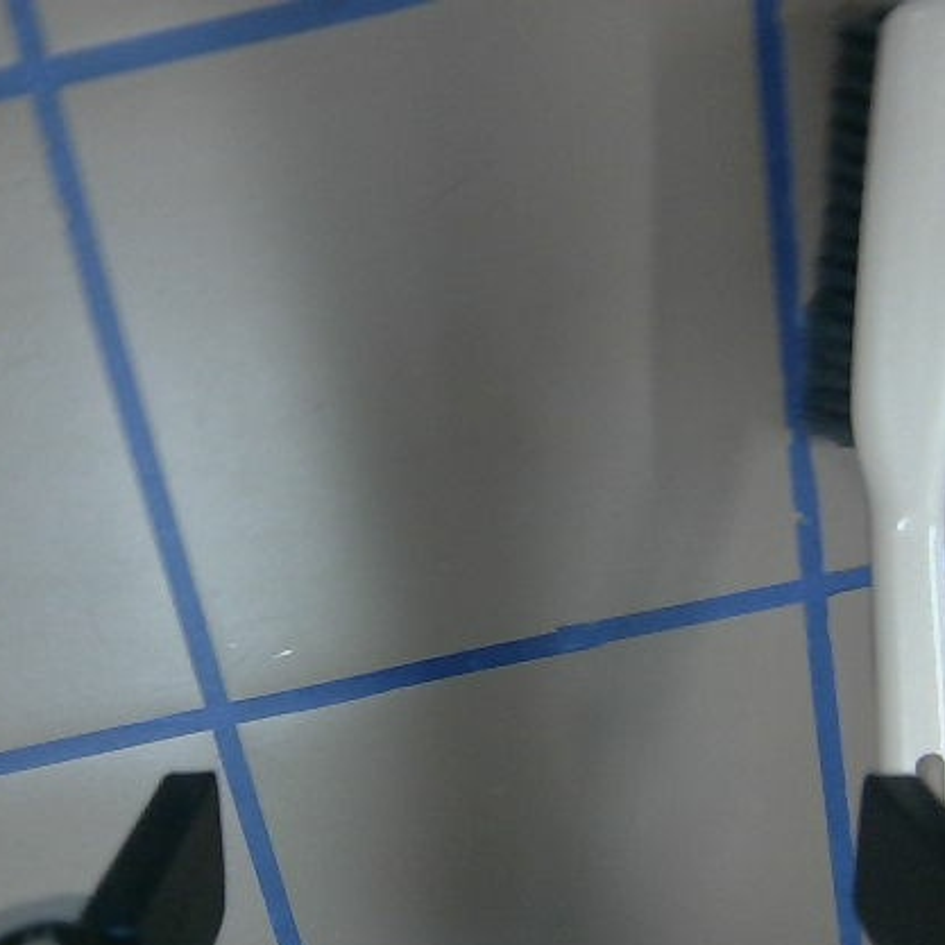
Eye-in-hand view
Q: how far ahead along the gripper direction is the brush @ (x=921, y=91)
Roughly is fine.
A: approximately 18 cm
Q: Is the gripper currently to the right of the brush @ (x=921, y=91), so that it must move left?
A: no
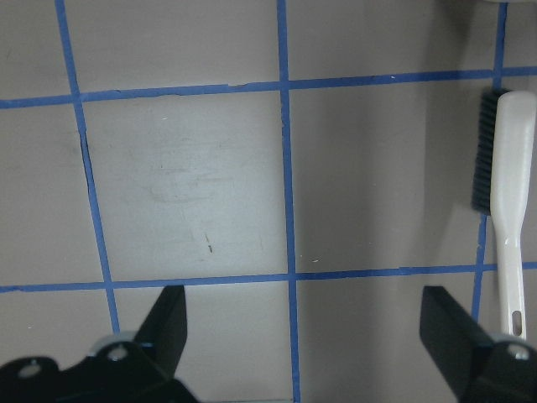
Q: how far ahead along the gripper direction is the brush @ (x=508, y=112)
Roughly is fine.
A: approximately 26 cm
Q: Is the gripper currently to the right of the brush @ (x=508, y=112), so that it must move left?
A: no
